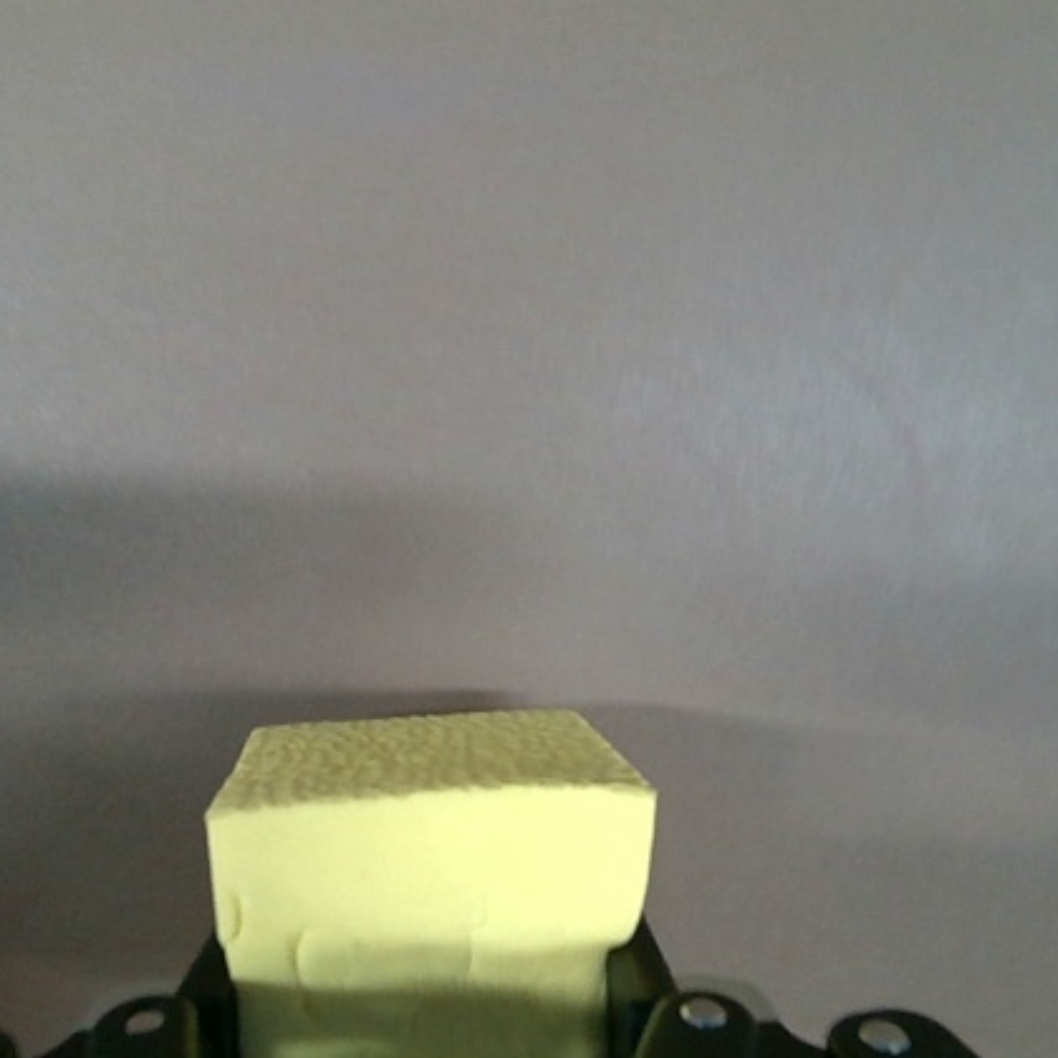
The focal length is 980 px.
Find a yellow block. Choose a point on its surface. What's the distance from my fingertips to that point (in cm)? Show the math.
Where the fingertips would meet: pixel (439, 917), depth ≈ 16.4 cm
Yellow block: pixel (427, 879), depth ≈ 12.4 cm
Ahead = object depth - fingertip depth = 12.4 - 16.4 = -4.0 cm
Right of the fingertips ≈ 0.1 cm
Down from the fingertips ≈ -1.9 cm
Total distance = √(ahead² + right² + down²) = √((-4.0)² + 0.1² + (-1.9)²) = 4.4 cm
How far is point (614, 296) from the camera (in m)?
0.204
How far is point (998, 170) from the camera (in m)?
0.202
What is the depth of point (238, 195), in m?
0.201
